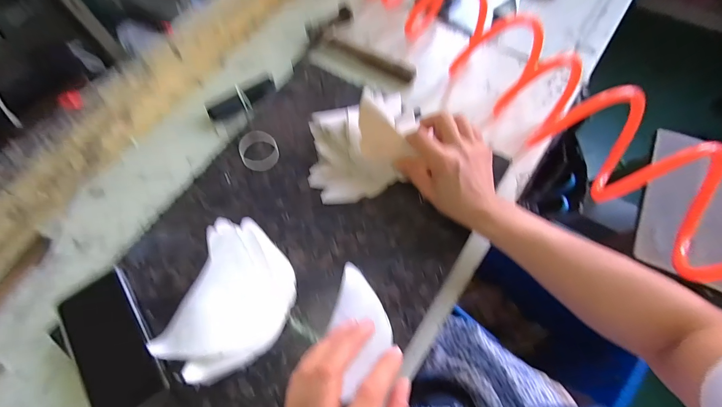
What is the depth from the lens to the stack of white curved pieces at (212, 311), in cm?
36.3
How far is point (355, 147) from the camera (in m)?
0.373
